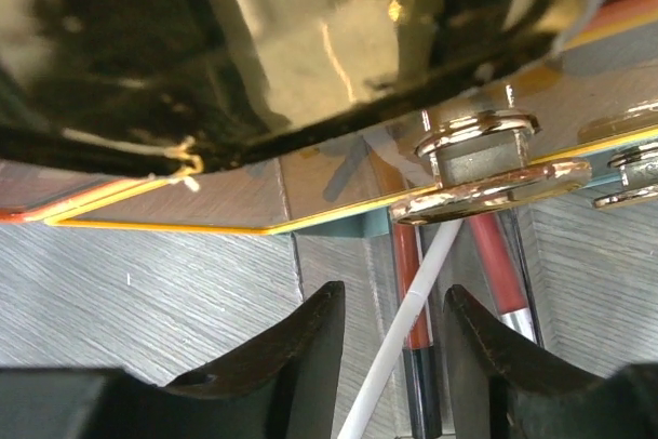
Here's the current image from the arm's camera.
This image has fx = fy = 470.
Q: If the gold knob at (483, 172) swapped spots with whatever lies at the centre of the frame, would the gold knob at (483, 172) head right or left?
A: left
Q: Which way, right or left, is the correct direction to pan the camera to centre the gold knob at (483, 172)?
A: right
